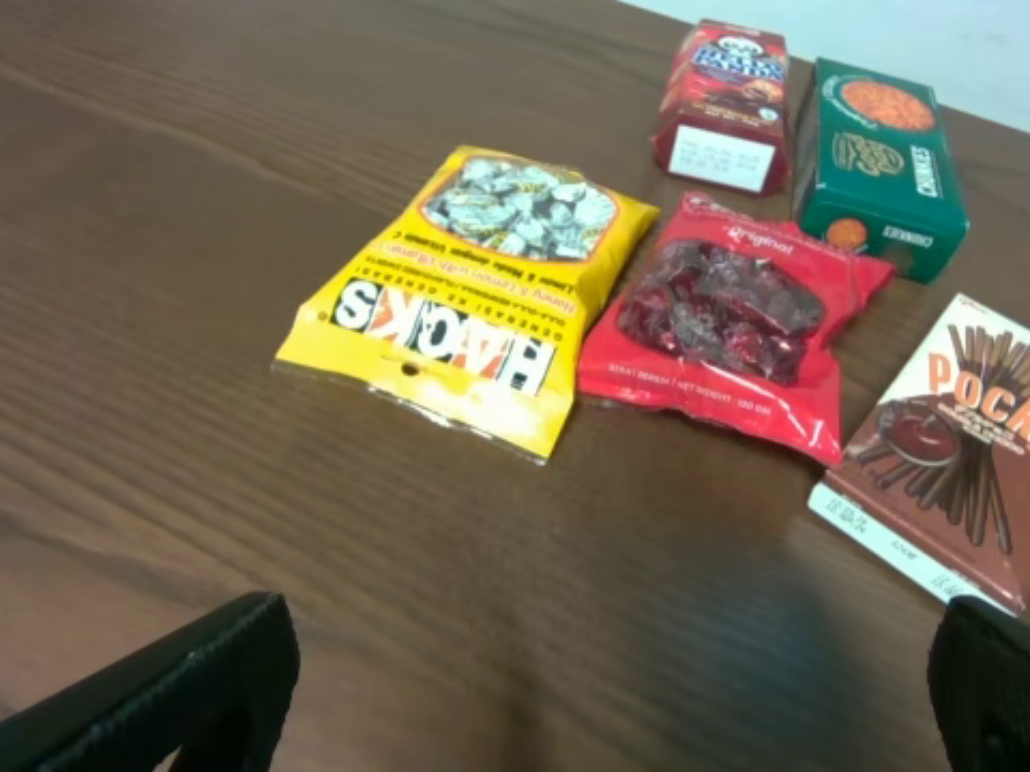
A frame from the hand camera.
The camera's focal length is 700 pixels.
Question: Which direction, right or left from the camera's perspective, does the yellow packet located at (458,309) travel if someone pushes it directly away from the red snack packet located at (704,346)?
Answer: left

Question: A crop window is centered on the red snack packet located at (704,346). To re-center it on the yellow packet located at (458,309), which way should it slide, right or left?
Answer: left

